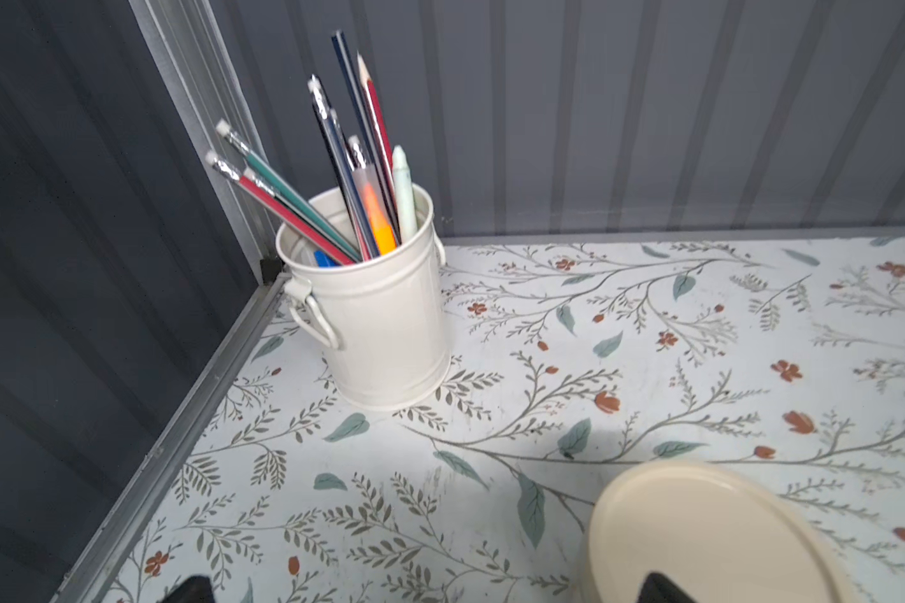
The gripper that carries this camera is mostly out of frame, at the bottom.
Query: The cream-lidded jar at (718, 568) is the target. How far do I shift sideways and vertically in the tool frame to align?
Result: The sideways and vertical offset from the gripper's axis to the cream-lidded jar at (718, 568) is 9.9 cm right and 3.7 cm down.
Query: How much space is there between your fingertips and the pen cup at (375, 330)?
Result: The gap from the gripper tips to the pen cup at (375, 330) is around 17.0 cm.
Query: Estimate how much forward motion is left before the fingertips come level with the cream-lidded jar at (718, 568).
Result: The forward distance from the fingertips along the tool axis to the cream-lidded jar at (718, 568) is 3.5 cm.
